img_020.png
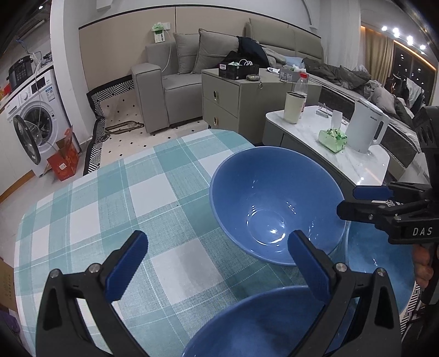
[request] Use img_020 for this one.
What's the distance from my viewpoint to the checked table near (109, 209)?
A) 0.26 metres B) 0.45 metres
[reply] A) 0.26 metres
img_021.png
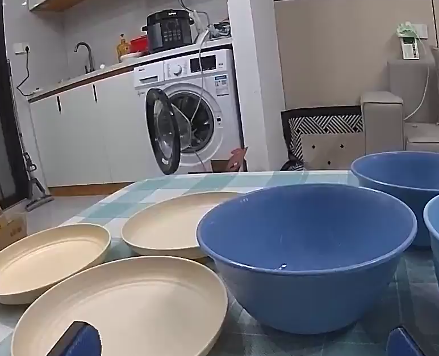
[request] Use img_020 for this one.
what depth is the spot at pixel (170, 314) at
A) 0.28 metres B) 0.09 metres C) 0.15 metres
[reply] C) 0.15 metres
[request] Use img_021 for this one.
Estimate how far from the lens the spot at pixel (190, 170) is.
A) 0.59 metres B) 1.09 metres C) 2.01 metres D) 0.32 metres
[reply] C) 2.01 metres
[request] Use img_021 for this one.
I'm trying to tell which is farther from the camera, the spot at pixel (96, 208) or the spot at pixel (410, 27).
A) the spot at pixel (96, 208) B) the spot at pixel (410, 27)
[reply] B) the spot at pixel (410, 27)
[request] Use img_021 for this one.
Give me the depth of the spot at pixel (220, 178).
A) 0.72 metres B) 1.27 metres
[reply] A) 0.72 metres
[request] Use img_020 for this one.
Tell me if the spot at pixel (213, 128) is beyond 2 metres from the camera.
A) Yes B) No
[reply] B) No
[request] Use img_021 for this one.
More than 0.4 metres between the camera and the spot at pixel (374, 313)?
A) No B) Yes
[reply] A) No
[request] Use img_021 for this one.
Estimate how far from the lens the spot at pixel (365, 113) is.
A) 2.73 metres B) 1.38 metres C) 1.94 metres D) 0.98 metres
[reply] B) 1.38 metres
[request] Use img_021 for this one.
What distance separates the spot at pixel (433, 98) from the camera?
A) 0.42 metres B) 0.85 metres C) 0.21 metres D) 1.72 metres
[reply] D) 1.72 metres
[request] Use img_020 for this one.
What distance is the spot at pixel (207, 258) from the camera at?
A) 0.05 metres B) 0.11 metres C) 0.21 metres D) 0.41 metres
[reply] C) 0.21 metres
